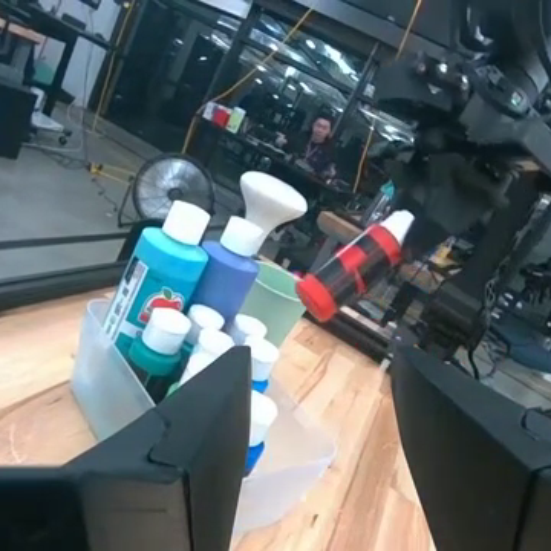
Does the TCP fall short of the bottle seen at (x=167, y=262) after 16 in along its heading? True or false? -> False
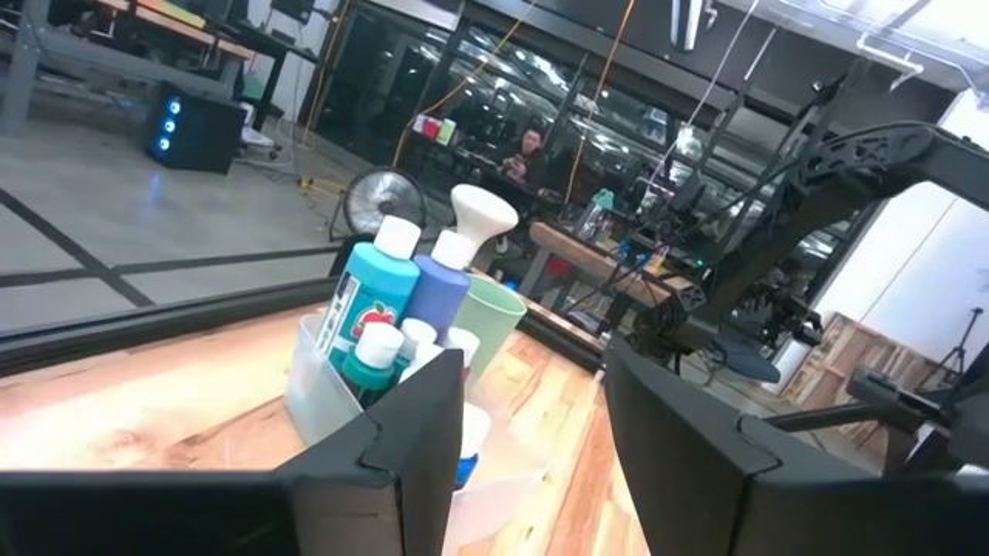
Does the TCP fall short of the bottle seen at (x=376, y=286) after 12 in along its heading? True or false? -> False
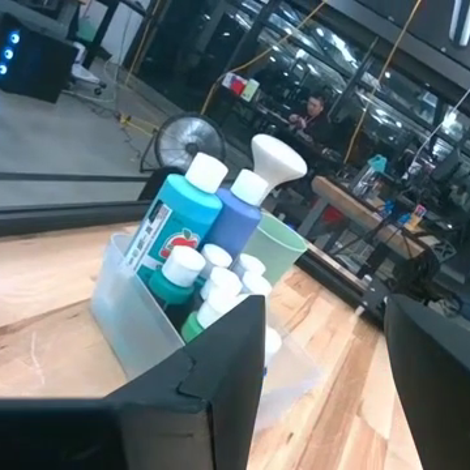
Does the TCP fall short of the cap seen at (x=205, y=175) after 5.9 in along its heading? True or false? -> True
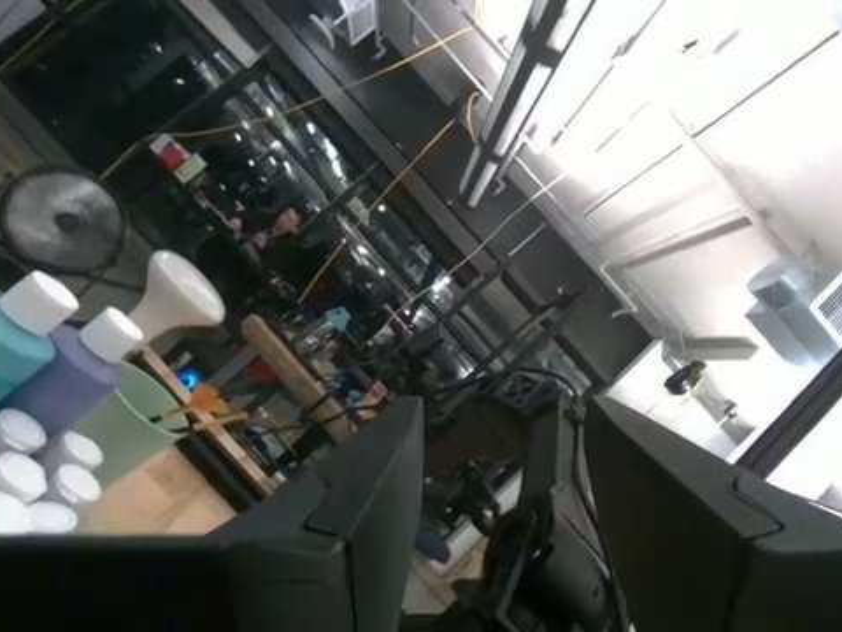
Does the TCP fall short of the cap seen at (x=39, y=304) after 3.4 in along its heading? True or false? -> True
